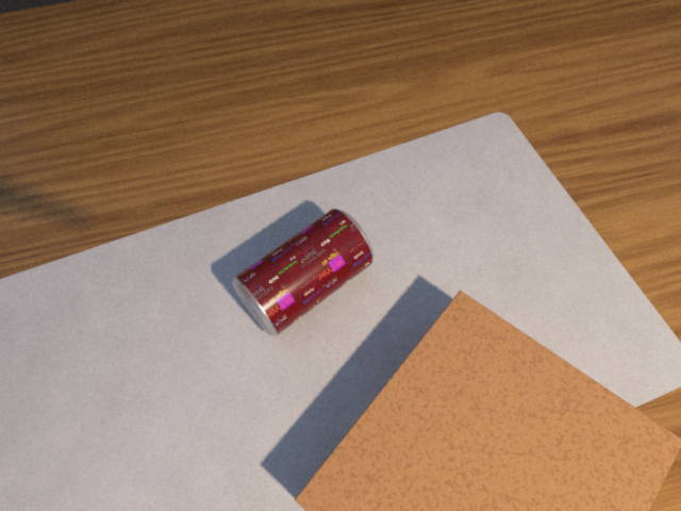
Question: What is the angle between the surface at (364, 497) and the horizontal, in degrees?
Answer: 0

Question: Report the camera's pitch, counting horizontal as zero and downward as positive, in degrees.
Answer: 61

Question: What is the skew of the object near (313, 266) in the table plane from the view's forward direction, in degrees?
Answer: 54

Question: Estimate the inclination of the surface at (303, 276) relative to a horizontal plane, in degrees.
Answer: 31

